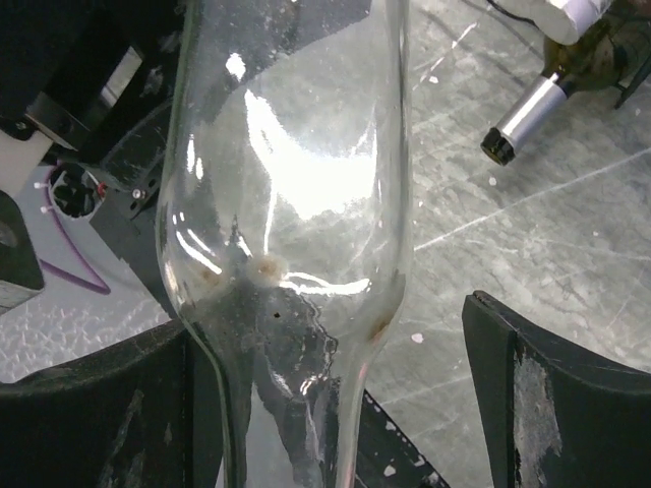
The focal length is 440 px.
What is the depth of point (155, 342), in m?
0.095
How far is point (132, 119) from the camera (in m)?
0.153
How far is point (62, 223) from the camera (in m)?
0.528
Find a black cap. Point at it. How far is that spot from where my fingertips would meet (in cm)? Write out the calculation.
Where the fingertips would meet: at (359, 297), depth ≈ 14.9 cm
Black cap: at (498, 147), depth ≈ 34.4 cm
Ahead = object depth - fingertip depth = 34.4 - 14.9 = 19.5 cm
Right of the fingertips ≈ 10.2 cm
Down from the fingertips ≈ -9.2 cm
Distance = √(ahead² + right² + down²) = √(19.5² + 10.2² + (-9.2)²) = 23.9 cm
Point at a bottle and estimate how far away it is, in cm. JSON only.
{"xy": [588, 65], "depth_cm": 32.6}
